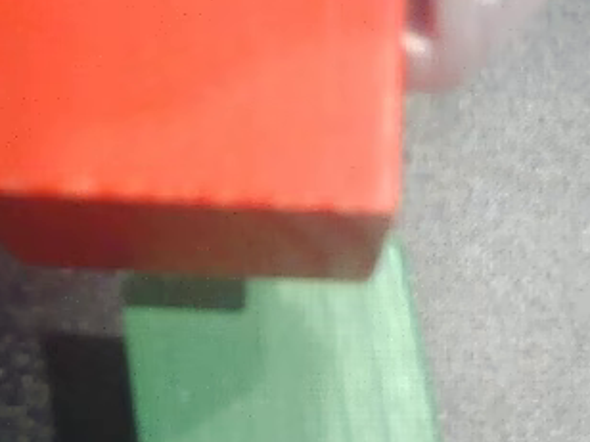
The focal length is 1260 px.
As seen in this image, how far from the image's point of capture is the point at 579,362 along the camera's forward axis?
0.10m

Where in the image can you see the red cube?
(175, 22)

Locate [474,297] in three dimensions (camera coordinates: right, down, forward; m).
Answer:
(0.014, 0.006, 0.100)

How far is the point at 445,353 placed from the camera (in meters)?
0.10

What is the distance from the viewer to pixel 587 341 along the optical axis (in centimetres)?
9.9

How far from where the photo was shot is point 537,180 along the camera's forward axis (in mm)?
104

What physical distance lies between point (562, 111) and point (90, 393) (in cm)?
4.6

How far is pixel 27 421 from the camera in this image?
98 millimetres

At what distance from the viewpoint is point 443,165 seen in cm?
10.4

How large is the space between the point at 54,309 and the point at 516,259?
3.7 cm

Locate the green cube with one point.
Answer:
[278, 433]

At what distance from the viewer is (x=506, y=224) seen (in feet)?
0.33

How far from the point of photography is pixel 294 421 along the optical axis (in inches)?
3.14

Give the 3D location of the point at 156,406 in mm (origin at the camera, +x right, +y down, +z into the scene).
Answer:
(-9, 12, 79)
